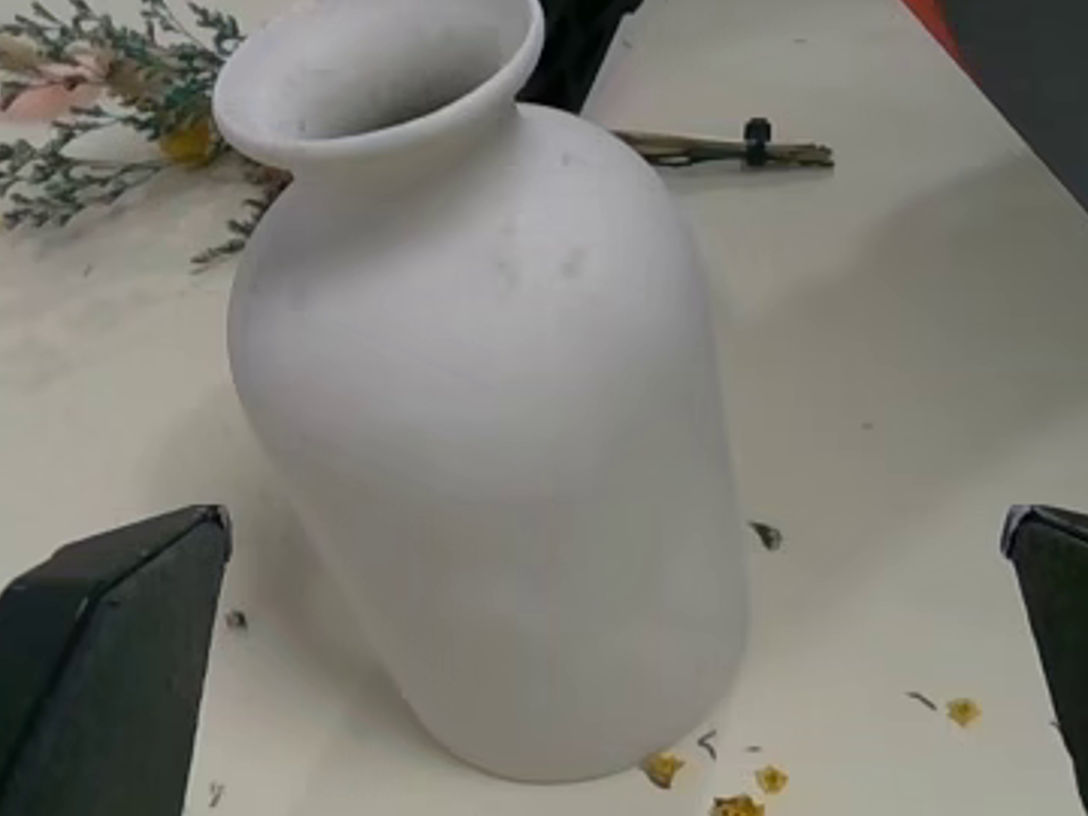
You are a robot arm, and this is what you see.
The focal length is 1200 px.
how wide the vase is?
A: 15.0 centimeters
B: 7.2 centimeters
B
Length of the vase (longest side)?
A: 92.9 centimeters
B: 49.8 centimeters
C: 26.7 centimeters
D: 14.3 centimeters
D
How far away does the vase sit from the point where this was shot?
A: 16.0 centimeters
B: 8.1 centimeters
A
